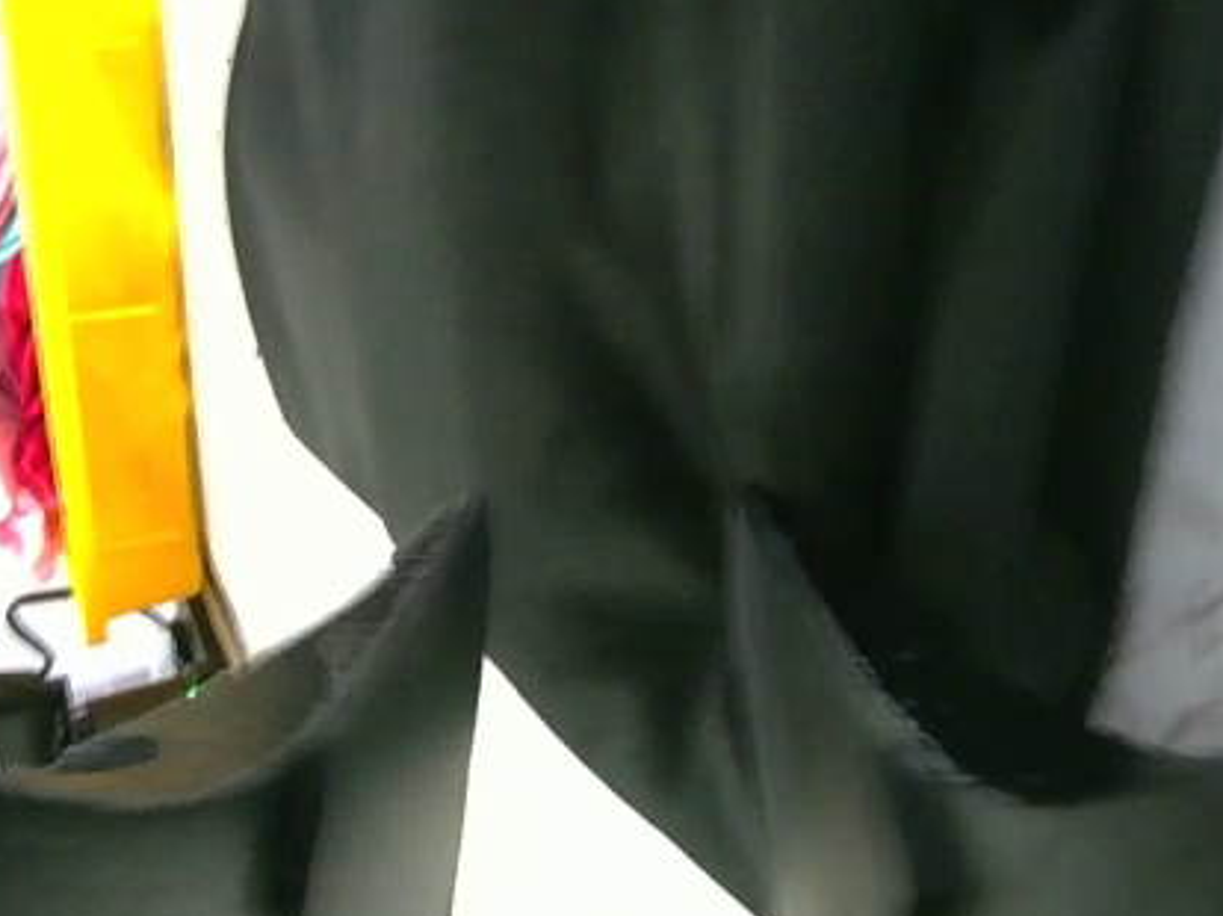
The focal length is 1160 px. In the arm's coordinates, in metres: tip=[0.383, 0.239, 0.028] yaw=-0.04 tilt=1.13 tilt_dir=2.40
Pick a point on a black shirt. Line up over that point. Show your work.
Black shirt: at (725, 101)
Spot straight below the gripper: (667, 518)
Gap right in the picture: about 0.009 m
Gap up in the picture: about 0.053 m
Picture right, in the arm's axes = (cos(yaw), sin(yaw)) = (cos(-0.04), sin(-0.04)) = (0.999, -0.040)
Picture up, in the arm's axes = (-sin(yaw), cos(yaw)) = (0.040, 0.999)
Move = gap right * picture right + gap up * picture up = 0.009 * (0.999, -0.040) + 0.053 * (0.040, 0.999) = (0.011, 0.053) m
New position = tip + move = (0.383, 0.239) + (0.011, 0.053) = (0.394, 0.292) m
Distance to move = sqrt(0.011^2 + 0.053^2) = 0.054 m
Lined up before moving (within 0.02 m)? 0.054 >= 0.02, so no
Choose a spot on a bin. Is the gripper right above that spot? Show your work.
Bin: at (90, 249)
Spot straight below the gripper: (667, 518)
Gap right in the picture: about -0.443 m
Gap up in the picture: about -0.013 m, ignoring height (the point only appears above the landing spot because of the viewpoint)
Picture right, in the arm's axes = (cos(yaw), sin(yaw)) = (cos(-0.04), sin(-0.04)) = (0.999, -0.040)
Picture up, in the arm's axes = (-sin(yaw), cos(yaw)) = (0.040, 0.999)
Move = gap right * picture right + gap up * picture up = -0.443 * (0.999, -0.040) + (-0.013) * (0.040, 0.999) = (-0.443, 0.005) m
New position = tip + move = (0.383, 0.239) + (-0.443, 0.005) = (-0.060, 0.244) m
Distance to move = sqrt((-0.443)^2 + 0.005^2) = 0.443 m
Lined up (within 0.02 m)? 0.443 >= 0.02, so no
